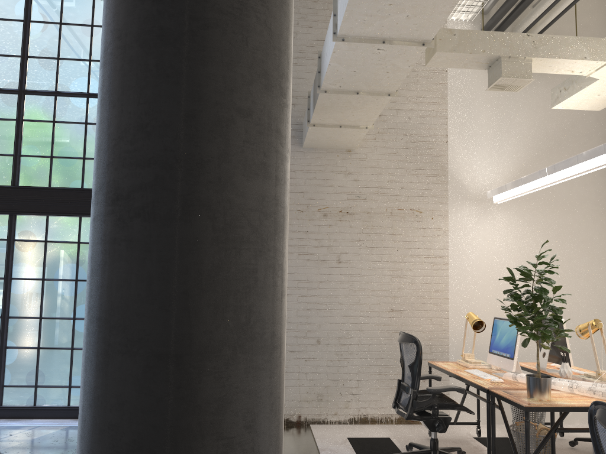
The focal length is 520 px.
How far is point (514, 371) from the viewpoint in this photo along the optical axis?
165 inches

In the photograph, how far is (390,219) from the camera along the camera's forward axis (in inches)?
231

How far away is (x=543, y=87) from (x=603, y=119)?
0.81 metres

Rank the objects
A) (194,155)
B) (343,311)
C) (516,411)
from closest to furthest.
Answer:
(194,155), (516,411), (343,311)

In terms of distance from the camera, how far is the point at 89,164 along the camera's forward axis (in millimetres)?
5965

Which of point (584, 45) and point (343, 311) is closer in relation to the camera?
point (584, 45)

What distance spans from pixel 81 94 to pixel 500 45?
4.57 meters

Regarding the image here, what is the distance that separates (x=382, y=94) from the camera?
13.6ft

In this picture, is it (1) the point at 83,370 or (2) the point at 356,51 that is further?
(2) the point at 356,51

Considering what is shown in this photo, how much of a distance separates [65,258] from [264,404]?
5.24m

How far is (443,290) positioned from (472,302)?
1.16 ft

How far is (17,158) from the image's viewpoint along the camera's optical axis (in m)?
5.88

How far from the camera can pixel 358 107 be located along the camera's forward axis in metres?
4.50

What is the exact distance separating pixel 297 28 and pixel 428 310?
3.52 meters

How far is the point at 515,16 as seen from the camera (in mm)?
5729

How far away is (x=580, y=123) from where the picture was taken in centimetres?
615

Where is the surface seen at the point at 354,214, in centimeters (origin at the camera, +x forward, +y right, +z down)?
(583, 57, -23)

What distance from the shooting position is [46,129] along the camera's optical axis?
596 centimetres

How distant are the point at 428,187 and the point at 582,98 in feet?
6.14

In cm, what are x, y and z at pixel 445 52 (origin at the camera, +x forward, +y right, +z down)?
(363, 99, -127)

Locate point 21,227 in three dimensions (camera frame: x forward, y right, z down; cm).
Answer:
(584, -313, -8)

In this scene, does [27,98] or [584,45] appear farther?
[27,98]

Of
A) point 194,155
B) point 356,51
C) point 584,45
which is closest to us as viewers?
point 194,155
